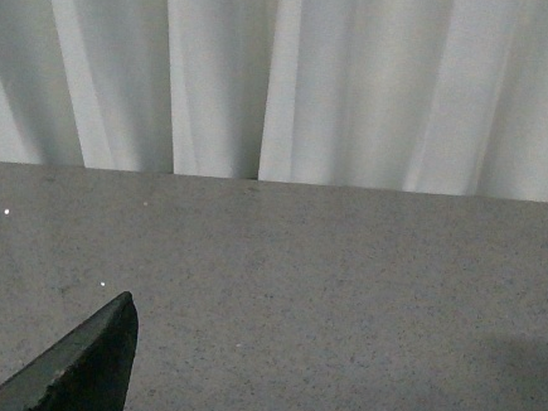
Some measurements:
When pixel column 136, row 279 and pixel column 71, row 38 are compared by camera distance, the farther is pixel column 71, row 38.
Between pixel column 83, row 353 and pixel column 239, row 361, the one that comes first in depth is pixel column 83, row 353.
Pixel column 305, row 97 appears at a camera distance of 25 inches.
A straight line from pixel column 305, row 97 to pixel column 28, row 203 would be 15 inches long.
